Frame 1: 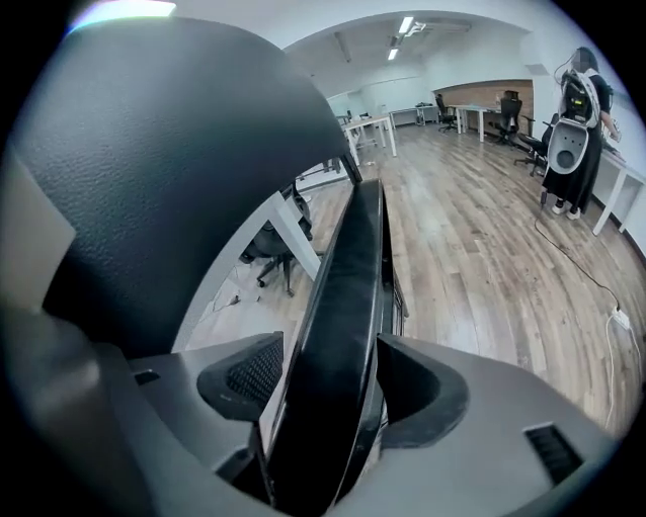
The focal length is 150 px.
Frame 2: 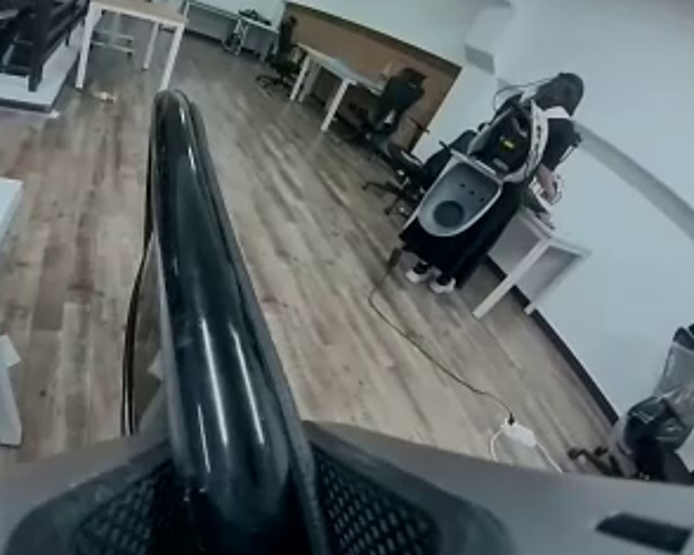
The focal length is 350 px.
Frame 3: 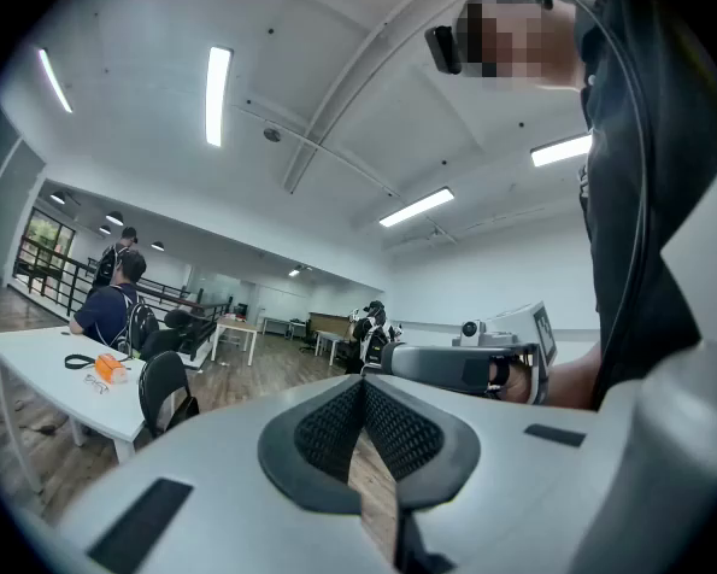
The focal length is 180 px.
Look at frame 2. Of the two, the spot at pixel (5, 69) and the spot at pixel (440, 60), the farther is the spot at pixel (440, 60).
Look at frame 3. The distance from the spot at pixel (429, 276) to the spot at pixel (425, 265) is 270 millimetres.
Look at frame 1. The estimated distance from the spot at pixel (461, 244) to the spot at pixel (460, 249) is 46 millimetres.
